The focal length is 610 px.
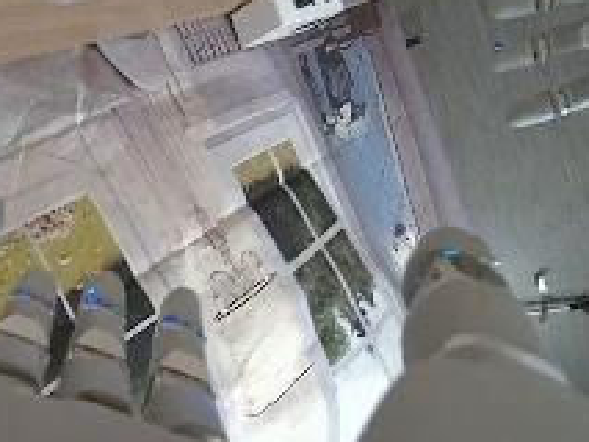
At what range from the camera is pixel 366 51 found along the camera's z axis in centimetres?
99.7

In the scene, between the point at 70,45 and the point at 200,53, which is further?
the point at 200,53

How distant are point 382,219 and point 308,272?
25.9cm

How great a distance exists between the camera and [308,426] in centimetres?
70.1

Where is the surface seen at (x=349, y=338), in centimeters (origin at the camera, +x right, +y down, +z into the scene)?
(5.8, 12.9, 75.8)

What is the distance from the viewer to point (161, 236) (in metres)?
0.59

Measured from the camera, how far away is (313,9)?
0.82 m

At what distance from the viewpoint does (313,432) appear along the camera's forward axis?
70.8cm

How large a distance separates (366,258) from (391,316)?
7.7 cm

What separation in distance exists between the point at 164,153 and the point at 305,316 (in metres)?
0.23

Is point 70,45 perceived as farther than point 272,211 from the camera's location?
No

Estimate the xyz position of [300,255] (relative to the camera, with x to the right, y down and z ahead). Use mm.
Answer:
(1, 38, 735)

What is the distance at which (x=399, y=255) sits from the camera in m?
0.97

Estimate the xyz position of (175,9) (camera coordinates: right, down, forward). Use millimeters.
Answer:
(-127, -206, 649)

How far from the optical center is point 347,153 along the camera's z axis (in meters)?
0.94

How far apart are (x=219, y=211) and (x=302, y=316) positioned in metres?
0.14

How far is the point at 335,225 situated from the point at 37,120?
419 mm

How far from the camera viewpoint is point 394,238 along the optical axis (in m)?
0.98

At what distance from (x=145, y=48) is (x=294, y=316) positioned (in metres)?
0.32

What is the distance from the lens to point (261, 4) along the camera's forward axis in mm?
770

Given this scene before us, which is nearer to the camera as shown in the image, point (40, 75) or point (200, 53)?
point (40, 75)
